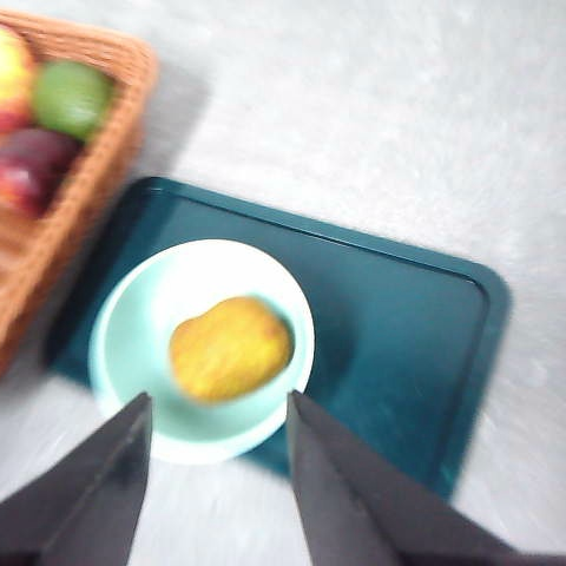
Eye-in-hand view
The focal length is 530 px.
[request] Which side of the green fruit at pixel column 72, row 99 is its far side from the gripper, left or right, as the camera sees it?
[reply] left
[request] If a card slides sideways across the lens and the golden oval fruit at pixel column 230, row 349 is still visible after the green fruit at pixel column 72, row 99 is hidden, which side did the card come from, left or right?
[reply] left
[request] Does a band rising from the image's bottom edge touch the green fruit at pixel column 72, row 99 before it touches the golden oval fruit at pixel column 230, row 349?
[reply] no
